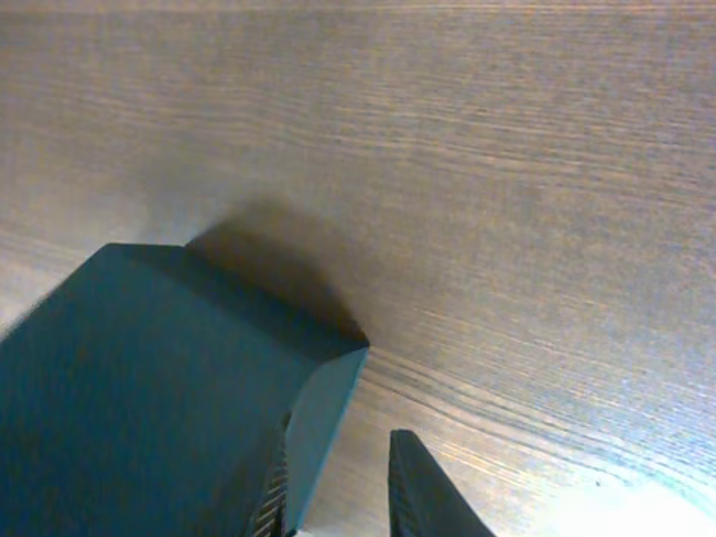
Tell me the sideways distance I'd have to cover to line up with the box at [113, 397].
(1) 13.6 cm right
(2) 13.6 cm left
(2)
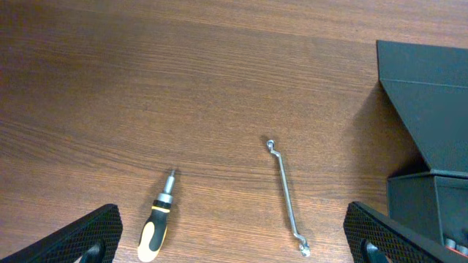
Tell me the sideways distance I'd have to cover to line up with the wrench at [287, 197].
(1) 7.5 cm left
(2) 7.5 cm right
(2)
